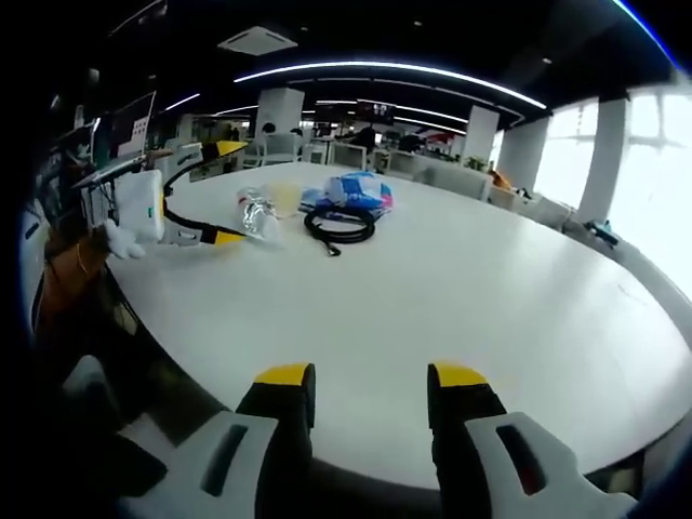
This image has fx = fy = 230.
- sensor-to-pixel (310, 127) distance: 4.72 meters
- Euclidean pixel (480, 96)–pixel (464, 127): 0.97 meters
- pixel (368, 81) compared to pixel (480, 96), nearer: Pixel (480, 96)
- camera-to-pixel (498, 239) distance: 0.55 meters
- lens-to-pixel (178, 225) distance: 0.21 meters
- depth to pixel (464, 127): 4.45 meters
